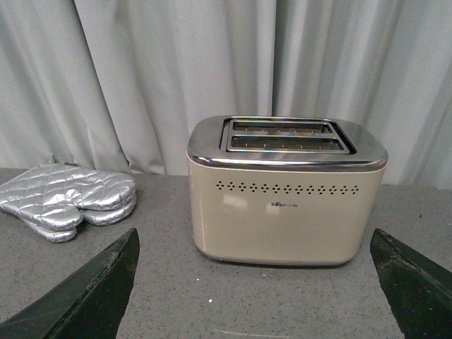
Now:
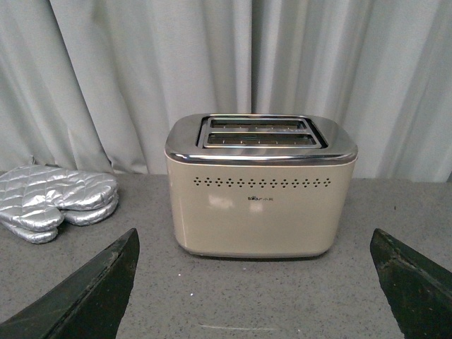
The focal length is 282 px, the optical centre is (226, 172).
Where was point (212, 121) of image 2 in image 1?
[234, 123]
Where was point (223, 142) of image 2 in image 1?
[246, 145]
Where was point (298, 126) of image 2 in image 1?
[322, 129]
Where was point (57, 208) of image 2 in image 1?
[76, 208]
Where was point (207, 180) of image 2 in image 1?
[230, 184]
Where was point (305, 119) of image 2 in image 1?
[330, 123]
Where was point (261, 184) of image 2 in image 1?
[286, 190]
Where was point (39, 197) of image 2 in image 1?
[59, 196]
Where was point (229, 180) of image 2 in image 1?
[253, 185]
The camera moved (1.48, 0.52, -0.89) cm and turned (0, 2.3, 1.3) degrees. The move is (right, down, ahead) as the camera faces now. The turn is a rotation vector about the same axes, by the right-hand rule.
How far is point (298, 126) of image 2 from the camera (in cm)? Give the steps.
Same point in image 1: (322, 129)
Lens distortion: small
With the camera's turn undone = (322, 129) rotated by (0, -2.3, -1.3) degrees = (309, 128)
Disparity in x = 309 − 298 = 11 px
Pixels from centre = 309 − 226 = 83 px
Depth = (focal length × move right − pixels from centre × move ahead) ÷ disparity = (282 × 1.48 − 83 × (-0.89)) ÷ 11 = (417.36 − (-73.87)) ÷ 11 = 491.23 ÷ 11 = 44.7 cm
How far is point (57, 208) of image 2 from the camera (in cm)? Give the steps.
Same point in image 1: (76, 208)
Lens distortion: small
With the camera's turn undone = (76, 208) rotated by (0, -2.3, -1.3) degrees = (62, 212)
Disparity in x = 62 − 57 = 5 px, too small to triangulate
Estimated depth ≈ 48.9 cm
